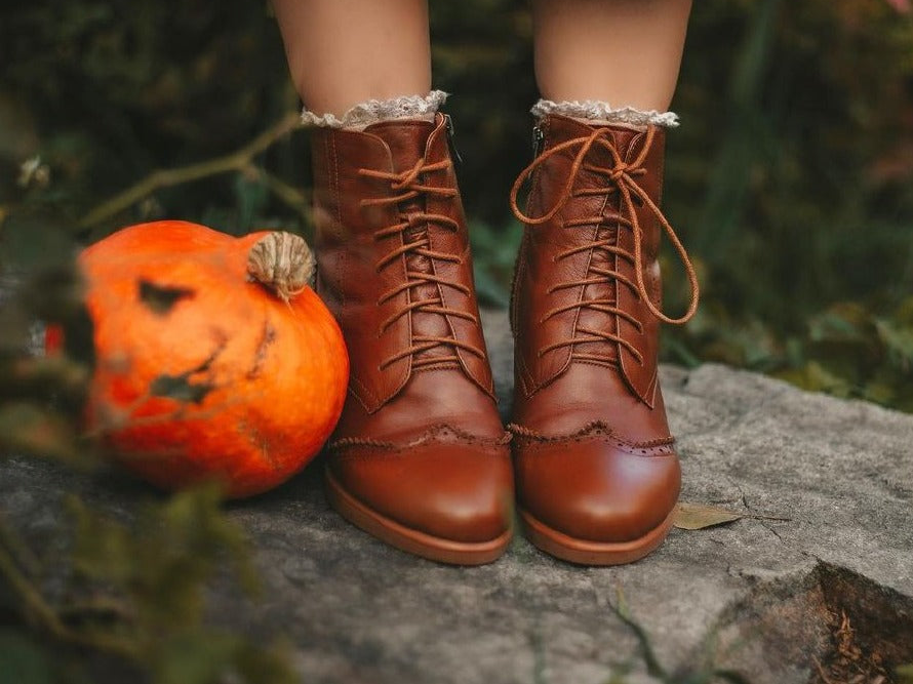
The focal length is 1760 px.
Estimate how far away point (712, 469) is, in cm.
113.0
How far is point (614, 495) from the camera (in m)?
0.983
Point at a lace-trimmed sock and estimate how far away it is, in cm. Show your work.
Location: (604, 112)
Opposite edges: (533, 106), (677, 119)
Span in the image = √((677 - 533)² + (119 - 106)²) = 145 px
Physical span ≈ 8.8 cm
Distance = focal length · physical span / span in the image = 1760 · 8.8 / 145 = 106.8 cm
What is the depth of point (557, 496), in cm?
98.8
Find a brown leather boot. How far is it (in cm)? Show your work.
Location: (593, 346)
Opposite edges: (590, 123), (593, 564)
Span in the image = √((593 - 590)² + (564 - 123)²) = 441 px
Physical span ≈ 26.6 cm
Distance = focal length · physical span / span in the image = 1760 · 26.6 / 441 = 106.2 cm
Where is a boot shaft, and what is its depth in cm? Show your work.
Location: (396, 256)
Opposite edges: (371, 124), (417, 373)
Span in the image = √((417 - 371)² + (373 - 124)²) = 253 px
Physical span ≈ 15.1 cm
Distance = focal length · physical span / span in the image = 1760 · 15.1 / 253 = 105.0 cm
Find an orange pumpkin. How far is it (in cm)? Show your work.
Location: (209, 355)
Opposite edges: (123, 230), (291, 474)
Span in the image = √((291 - 123)² + (474 - 230)²) = 296 px
Physical span ≈ 15.9 cm
Distance = focal length · physical span / span in the image = 1760 · 15.9 / 296 = 94.5 cm
